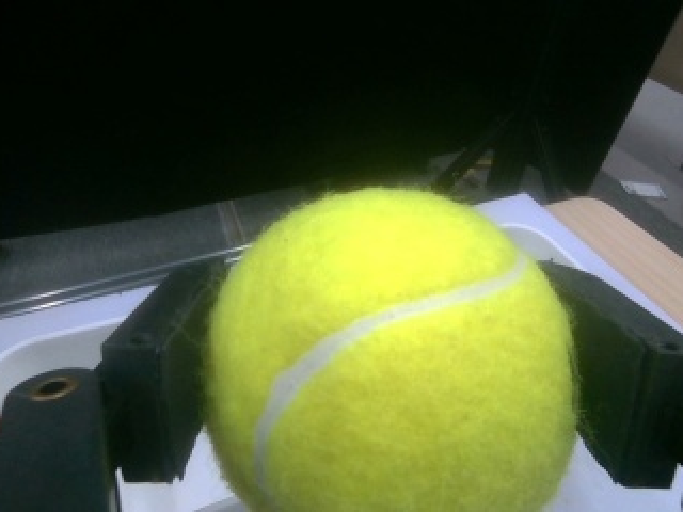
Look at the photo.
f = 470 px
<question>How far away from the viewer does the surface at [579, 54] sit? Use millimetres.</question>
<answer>I'd say 1222 mm.</answer>
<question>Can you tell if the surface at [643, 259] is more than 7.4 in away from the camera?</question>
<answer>yes</answer>
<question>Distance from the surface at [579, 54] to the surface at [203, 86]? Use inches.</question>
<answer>About 38.0 in apart.</answer>
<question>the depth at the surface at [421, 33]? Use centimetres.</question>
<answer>Close to 110.9 cm.</answer>
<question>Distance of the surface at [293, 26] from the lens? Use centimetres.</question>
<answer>I'd say 99.2 cm.</answer>
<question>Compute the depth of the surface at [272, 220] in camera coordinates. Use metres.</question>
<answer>1.429 m from the camera.</answer>
